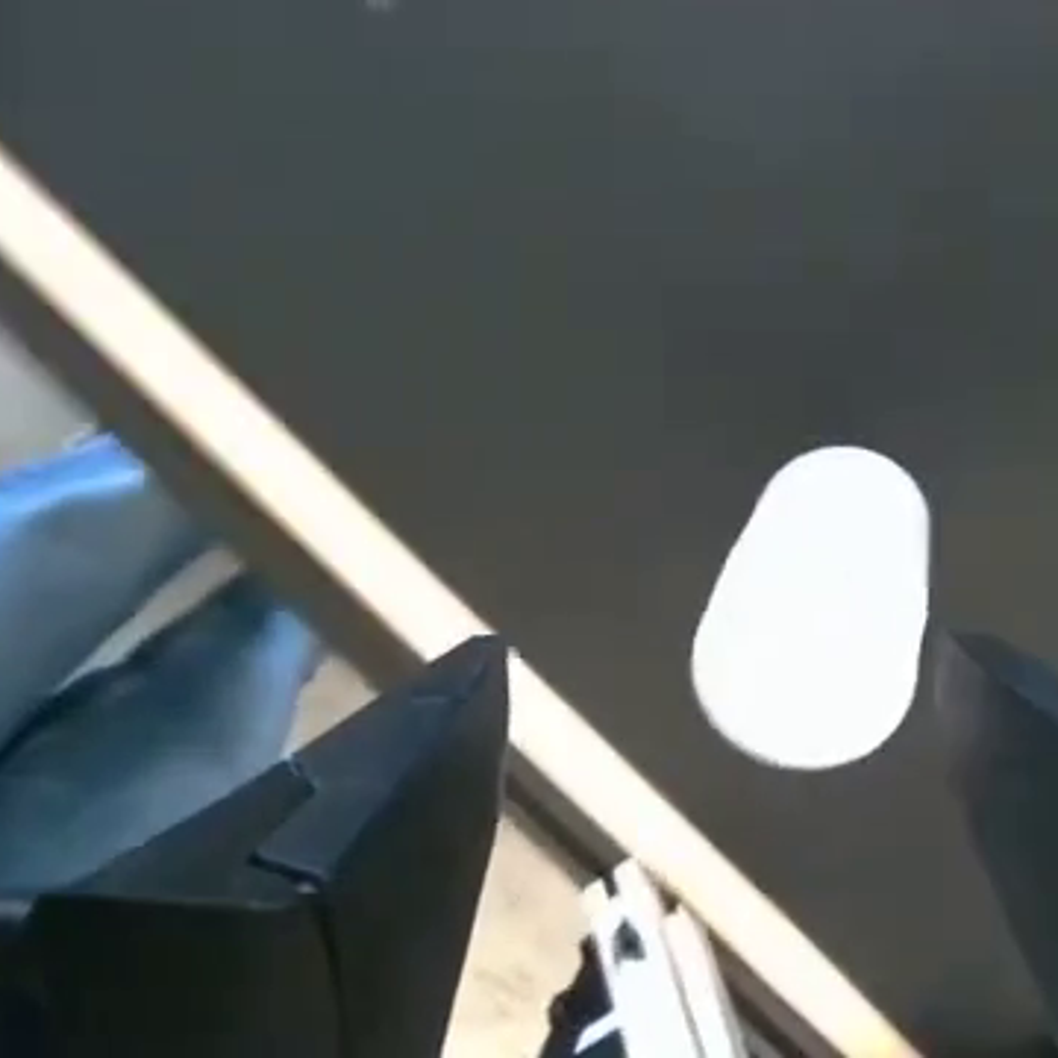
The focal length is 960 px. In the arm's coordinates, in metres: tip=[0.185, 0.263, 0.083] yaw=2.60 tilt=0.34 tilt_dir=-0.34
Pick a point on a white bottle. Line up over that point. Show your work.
White bottle: pixel (815, 612)
Where the gripper would land: (808, 551)
Error right in the image ≈ 0.004 m
Error up in the image ≈ -0.005 m
Image right, in the arm's axes = (cos(yaw), sin(yaw)) = (cos(2.60), sin(2.60)) = (-0.857, 0.516)
Image up, in the arm's axes = (-sin(yaw), cos(yaw)) = (-0.516, -0.857)
Move = error right × image right + error up × image up = 0.004 × (-0.857, 0.516) + (-0.005) × (-0.516, -0.857) = (-0.001, 0.006) m
Target = tip + move = (0.185, 0.263) + (-0.001, 0.006) = (0.184, 0.269) m
Distance to move = √((-0.001)² + 0.006²) = 0.006 m
Lined up before the move (within 0.02 m)? 0.006 < 0.02, so yes
